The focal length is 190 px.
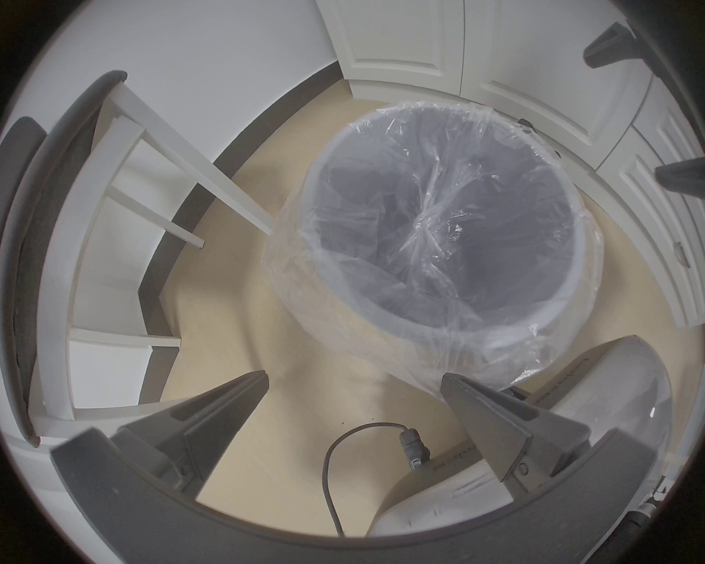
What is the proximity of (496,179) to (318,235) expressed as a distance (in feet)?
0.657

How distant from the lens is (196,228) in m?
0.560

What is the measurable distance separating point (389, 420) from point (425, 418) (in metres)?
0.065

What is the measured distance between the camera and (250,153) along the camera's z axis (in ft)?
1.902

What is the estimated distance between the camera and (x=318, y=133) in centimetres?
52.3

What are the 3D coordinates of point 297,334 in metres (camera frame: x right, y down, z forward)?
(-0.112, 0.106, 0.371)

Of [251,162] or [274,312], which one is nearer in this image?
[274,312]

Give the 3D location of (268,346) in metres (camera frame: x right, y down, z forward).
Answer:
(-0.183, 0.138, 0.381)

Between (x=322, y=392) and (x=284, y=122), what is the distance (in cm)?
92.3

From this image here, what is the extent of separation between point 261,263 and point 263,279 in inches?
1.73

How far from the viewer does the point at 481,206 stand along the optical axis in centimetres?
18.7

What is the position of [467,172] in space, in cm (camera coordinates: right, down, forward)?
(13.1, -12.5, 17.5)

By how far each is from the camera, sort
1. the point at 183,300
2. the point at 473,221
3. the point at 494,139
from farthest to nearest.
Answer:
the point at 183,300, the point at 473,221, the point at 494,139

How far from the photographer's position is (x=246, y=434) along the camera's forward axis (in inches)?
13.46

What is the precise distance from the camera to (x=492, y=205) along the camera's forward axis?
177 mm

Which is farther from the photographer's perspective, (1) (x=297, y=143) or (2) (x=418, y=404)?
(1) (x=297, y=143)

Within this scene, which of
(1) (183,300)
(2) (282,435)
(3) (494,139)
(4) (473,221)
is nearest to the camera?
(3) (494,139)

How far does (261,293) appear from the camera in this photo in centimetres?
41.7

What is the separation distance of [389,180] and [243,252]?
17.12 inches

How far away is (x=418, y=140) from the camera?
0.541 feet

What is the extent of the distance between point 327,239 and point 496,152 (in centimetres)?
19.6

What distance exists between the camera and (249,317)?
1.348 feet

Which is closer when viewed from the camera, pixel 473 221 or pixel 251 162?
pixel 473 221
